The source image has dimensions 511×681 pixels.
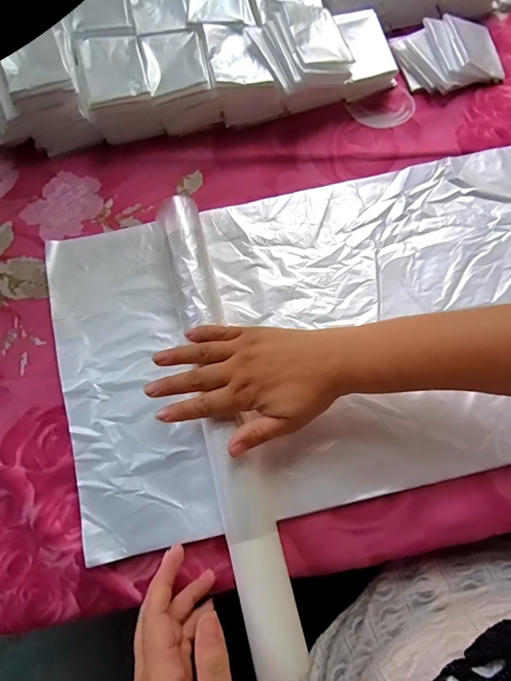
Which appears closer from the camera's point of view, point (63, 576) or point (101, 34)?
point (63, 576)

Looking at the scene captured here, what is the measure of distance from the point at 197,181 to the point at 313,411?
0.931ft

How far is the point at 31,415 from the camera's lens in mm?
357

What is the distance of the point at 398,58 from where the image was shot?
44.5 centimetres

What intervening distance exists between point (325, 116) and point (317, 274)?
0.662 ft

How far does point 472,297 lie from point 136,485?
0.351 meters

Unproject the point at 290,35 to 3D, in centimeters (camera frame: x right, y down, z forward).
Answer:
(3.7, -31.7, 40.1)

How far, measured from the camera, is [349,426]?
340mm

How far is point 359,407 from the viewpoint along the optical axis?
0.343 metres

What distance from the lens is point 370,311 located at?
1.210ft

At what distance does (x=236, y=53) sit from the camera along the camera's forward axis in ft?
1.345

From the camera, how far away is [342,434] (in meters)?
0.339

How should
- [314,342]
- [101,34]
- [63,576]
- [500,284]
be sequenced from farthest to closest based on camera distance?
[101,34]
[500,284]
[63,576]
[314,342]

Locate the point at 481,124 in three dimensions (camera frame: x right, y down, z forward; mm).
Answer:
(249, -238, 424)

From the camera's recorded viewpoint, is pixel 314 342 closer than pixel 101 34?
Yes

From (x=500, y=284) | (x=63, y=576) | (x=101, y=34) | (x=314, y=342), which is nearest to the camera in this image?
(x=314, y=342)

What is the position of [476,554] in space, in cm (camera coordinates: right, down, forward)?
(20.4, 19.8, 35.7)

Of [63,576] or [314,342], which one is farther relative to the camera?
[63,576]

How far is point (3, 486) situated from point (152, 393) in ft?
0.512

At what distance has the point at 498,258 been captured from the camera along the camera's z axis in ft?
1.240

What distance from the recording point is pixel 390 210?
397 millimetres

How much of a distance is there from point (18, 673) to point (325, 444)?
3.010ft

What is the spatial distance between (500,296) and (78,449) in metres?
0.413
